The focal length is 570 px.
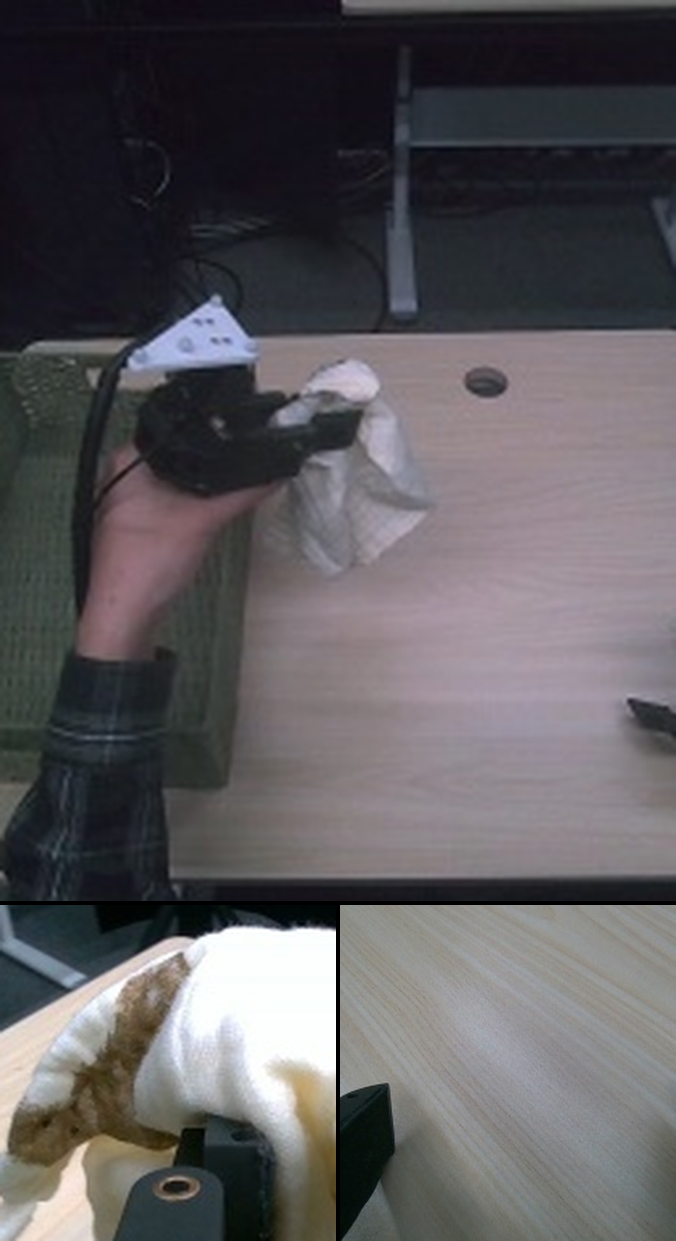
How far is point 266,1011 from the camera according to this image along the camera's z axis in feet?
0.29

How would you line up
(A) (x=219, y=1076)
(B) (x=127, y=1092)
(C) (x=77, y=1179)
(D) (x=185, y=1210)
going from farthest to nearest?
(C) (x=77, y=1179)
(B) (x=127, y=1092)
(A) (x=219, y=1076)
(D) (x=185, y=1210)

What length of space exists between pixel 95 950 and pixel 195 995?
185.3 cm

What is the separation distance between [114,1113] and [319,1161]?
0.05 metres

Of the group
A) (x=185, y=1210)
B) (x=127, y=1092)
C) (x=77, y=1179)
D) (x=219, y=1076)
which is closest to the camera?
(x=185, y=1210)

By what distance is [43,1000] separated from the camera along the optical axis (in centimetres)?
175.6

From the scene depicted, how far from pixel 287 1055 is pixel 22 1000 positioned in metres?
1.74

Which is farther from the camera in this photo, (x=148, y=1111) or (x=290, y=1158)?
(x=148, y=1111)

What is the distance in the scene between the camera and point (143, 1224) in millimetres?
69

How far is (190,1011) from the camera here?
9.5 centimetres

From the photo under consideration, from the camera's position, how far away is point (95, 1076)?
0.396 ft

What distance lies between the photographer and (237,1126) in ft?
0.29

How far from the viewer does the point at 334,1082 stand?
8.2cm

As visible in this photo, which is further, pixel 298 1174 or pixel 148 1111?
pixel 148 1111

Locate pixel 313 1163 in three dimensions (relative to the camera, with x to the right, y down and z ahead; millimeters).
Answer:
(22, 14, 83)

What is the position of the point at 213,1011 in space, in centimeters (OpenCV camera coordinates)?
(0.8, -1.0, 9.4)

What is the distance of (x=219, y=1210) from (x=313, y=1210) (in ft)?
0.07

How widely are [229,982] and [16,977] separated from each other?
1835mm

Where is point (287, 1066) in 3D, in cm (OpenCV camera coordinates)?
(1.8, -0.1, 8.5)

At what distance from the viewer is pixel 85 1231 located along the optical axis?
1.293 ft

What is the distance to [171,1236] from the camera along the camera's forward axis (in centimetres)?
6.6

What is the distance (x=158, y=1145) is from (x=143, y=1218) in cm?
4.5
